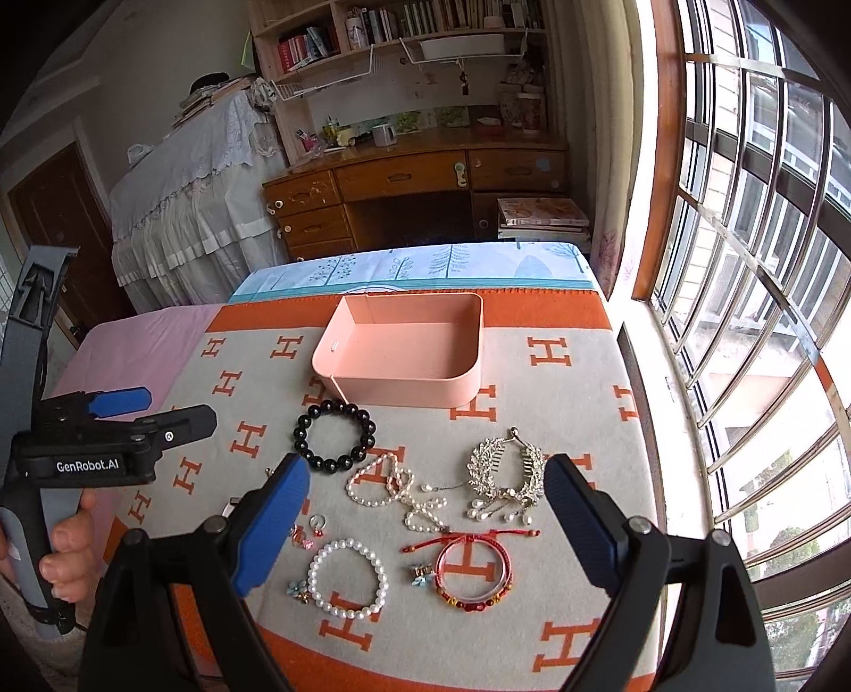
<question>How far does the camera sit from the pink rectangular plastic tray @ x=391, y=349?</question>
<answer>38.9 centimetres</answer>
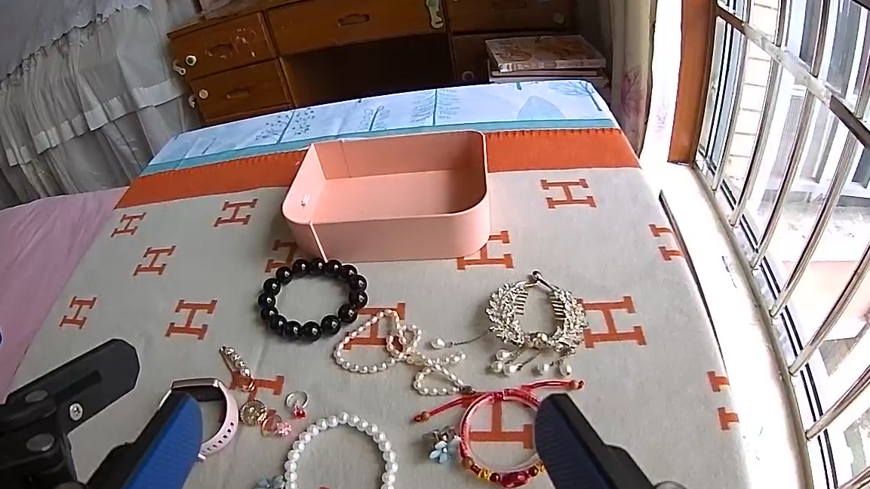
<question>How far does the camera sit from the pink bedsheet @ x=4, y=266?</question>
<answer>83.8 centimetres</answer>
